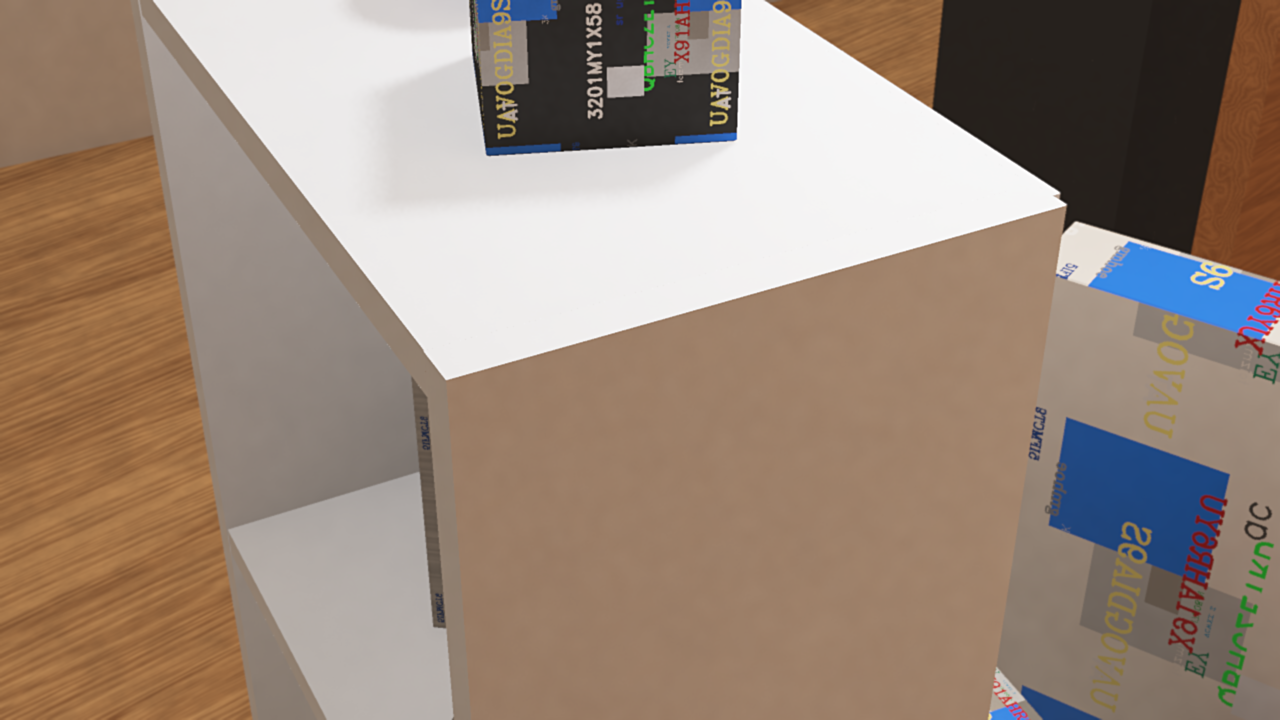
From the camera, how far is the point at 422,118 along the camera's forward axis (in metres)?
0.524

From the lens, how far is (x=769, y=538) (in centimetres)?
48.8

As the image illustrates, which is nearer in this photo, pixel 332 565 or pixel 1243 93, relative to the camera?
pixel 332 565

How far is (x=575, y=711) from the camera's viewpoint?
48.5cm

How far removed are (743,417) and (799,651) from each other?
0.095 meters

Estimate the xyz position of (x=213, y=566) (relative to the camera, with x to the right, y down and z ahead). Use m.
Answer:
(-0.582, 0.282, 2.385)

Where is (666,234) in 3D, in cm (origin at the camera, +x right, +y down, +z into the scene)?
(0.7, -3.3, 46.5)

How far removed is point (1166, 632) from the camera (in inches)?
35.94

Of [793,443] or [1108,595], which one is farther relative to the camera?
[1108,595]

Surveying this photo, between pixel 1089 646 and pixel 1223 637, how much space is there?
0.078 metres

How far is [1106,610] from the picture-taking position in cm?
92.9

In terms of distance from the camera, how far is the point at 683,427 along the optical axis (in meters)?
0.451

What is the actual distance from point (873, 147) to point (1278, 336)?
37.7 centimetres

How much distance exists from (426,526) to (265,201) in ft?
0.468

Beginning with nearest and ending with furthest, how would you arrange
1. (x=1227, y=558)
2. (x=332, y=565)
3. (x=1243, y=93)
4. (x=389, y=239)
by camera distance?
1. (x=389, y=239)
2. (x=332, y=565)
3. (x=1227, y=558)
4. (x=1243, y=93)

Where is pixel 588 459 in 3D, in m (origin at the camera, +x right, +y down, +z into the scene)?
(-0.013, 0.025, 0.441)

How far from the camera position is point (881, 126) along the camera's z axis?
1.705 feet

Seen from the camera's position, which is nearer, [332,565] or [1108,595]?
[332,565]

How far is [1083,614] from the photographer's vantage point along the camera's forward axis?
3.082 ft

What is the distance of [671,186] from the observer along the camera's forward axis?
488 mm

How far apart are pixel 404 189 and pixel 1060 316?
46.4cm

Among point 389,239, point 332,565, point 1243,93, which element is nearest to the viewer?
point 389,239

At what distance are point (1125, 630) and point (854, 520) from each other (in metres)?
0.479
